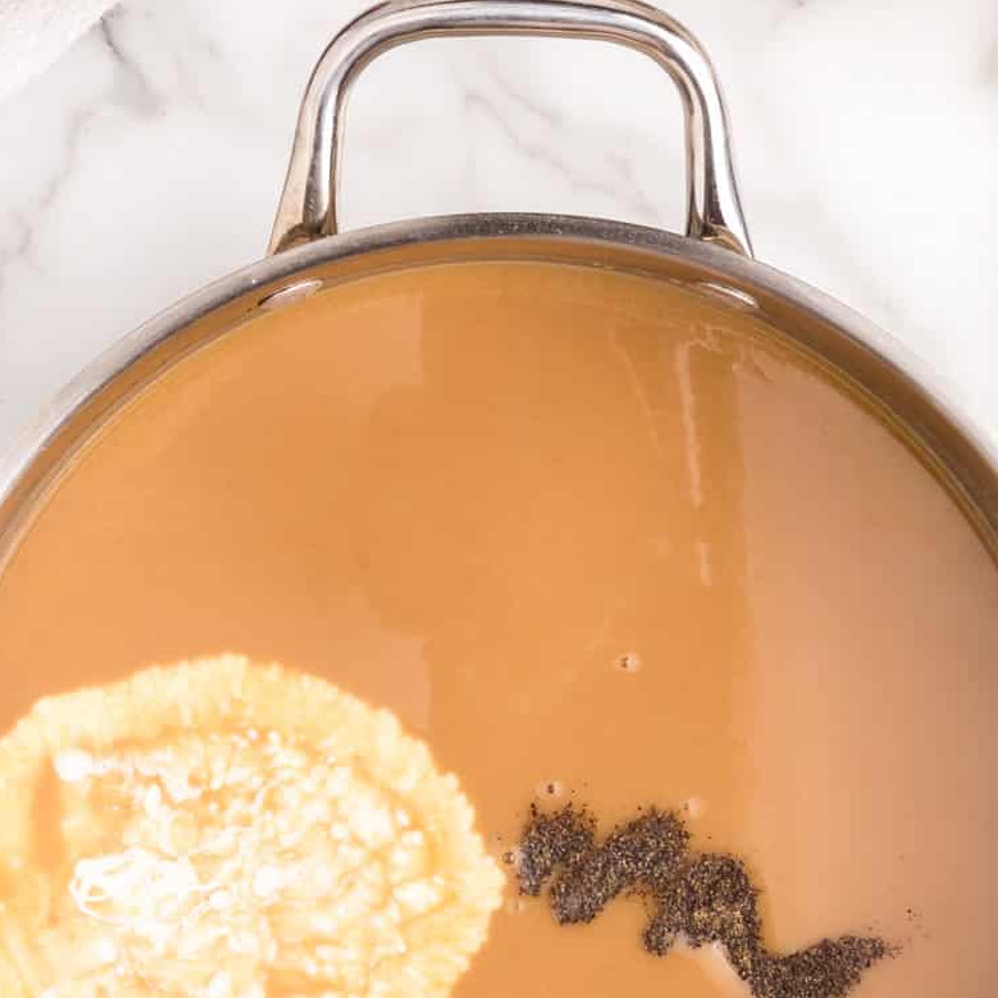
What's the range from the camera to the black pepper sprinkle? 67.2 cm.
